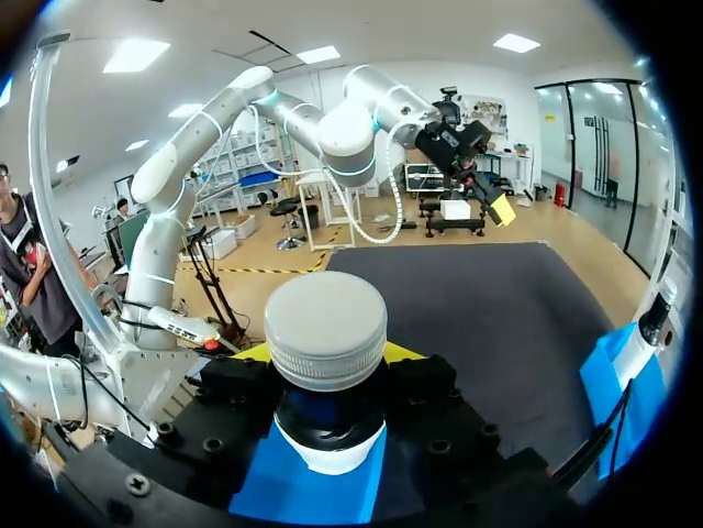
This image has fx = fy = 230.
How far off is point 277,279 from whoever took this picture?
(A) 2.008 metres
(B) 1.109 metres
(A)

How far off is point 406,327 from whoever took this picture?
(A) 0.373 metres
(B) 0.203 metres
(A)

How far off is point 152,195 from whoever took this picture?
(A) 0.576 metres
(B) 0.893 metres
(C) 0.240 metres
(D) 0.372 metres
(D)

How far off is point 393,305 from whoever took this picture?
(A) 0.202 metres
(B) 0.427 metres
(B)

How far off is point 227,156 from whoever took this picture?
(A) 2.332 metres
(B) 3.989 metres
(B)

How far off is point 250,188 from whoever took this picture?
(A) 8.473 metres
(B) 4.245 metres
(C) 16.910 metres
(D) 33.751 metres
(B)

